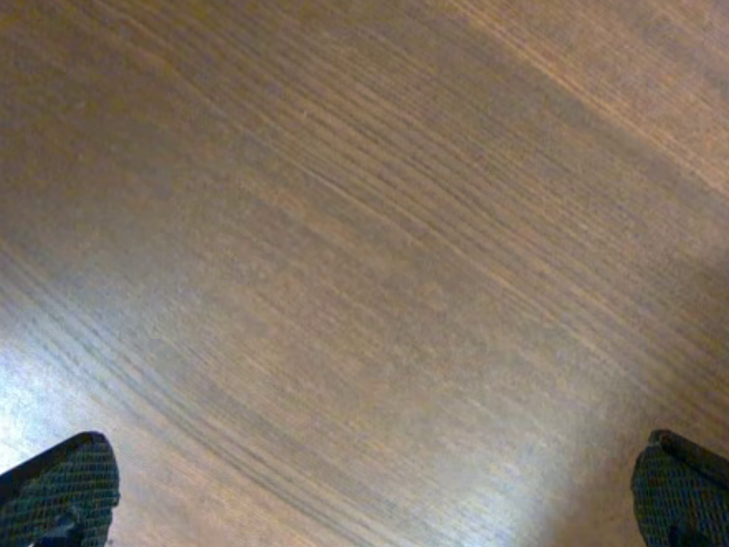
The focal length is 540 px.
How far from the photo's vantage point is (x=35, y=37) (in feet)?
0.965

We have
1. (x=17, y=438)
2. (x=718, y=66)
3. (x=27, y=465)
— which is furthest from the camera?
(x=17, y=438)

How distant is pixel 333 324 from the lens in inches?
11.54

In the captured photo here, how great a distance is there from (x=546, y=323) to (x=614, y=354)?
0.040 meters

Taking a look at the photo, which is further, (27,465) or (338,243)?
(338,243)

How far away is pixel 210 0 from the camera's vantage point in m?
0.282

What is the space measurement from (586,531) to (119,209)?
0.312 m

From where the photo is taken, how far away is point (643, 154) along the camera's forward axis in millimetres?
266

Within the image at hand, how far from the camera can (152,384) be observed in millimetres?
308

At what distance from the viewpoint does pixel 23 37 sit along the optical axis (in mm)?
295

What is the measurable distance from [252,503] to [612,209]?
256 mm

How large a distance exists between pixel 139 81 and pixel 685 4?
0.929 feet

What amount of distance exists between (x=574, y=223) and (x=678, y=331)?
0.079 m

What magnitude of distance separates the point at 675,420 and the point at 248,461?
0.235 meters

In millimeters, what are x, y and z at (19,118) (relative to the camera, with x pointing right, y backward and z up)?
(-190, -300, 86)

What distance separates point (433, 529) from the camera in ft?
0.984

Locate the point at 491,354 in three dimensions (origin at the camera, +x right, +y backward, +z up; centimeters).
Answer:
(6.8, -28.6, -4.3)

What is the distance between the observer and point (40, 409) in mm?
317

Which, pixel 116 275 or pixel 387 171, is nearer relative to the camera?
pixel 387 171

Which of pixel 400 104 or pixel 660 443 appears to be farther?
pixel 400 104

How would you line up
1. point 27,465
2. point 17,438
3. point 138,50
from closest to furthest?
point 27,465
point 138,50
point 17,438

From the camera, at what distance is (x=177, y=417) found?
1.013 ft

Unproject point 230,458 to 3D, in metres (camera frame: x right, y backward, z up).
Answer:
(-0.076, -0.308, -0.105)
